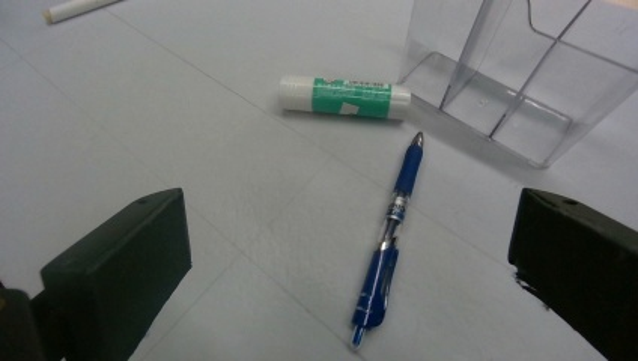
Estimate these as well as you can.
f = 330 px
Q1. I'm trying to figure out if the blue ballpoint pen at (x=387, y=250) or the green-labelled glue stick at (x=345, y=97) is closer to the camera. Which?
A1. the blue ballpoint pen

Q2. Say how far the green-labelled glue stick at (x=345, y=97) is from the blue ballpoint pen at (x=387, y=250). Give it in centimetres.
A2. 11.3 centimetres

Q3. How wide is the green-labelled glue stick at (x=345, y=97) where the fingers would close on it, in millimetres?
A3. 25 millimetres

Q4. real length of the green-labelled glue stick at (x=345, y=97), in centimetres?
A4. 9.4 centimetres

